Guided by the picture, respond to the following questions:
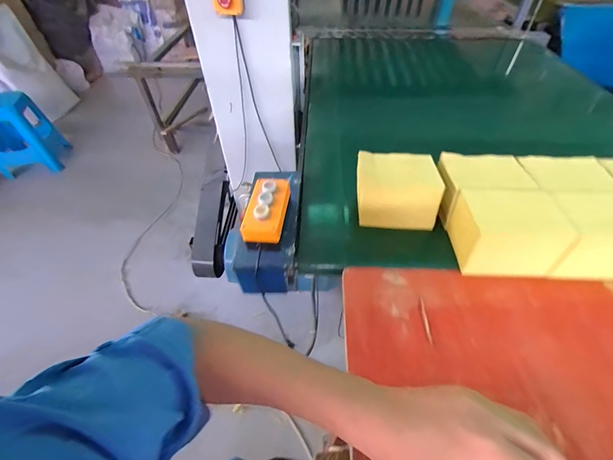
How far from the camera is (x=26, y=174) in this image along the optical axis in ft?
5.869

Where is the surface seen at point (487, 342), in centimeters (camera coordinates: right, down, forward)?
(30.1, 18.8, 50.6)

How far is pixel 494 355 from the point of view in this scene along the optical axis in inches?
19.33

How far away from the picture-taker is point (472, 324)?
52.8 cm

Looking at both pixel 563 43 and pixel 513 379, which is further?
pixel 563 43

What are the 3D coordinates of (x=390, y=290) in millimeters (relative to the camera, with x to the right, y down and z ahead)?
(159, 114, 574)

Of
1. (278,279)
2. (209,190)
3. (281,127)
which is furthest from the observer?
(209,190)

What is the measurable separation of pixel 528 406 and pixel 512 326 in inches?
4.98

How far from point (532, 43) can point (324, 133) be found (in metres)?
1.396

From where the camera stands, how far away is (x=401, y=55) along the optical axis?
81.08 inches

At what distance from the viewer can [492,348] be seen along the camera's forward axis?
0.499 meters

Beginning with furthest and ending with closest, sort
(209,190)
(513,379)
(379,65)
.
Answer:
(379,65)
(209,190)
(513,379)

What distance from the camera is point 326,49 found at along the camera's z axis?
1923mm

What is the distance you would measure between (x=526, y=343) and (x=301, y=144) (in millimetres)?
696

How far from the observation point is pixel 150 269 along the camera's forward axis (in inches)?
69.28

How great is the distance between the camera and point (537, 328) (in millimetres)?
520

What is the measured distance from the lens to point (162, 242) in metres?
1.762

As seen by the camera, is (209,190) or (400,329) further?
(209,190)

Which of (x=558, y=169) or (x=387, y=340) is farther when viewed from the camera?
(x=558, y=169)

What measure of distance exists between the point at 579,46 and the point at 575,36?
5.9 cm

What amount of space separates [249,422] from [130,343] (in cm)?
109.4

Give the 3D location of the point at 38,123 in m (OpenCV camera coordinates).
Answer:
(-1.743, -0.695, 1.991)

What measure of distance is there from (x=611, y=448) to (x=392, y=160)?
0.551 metres
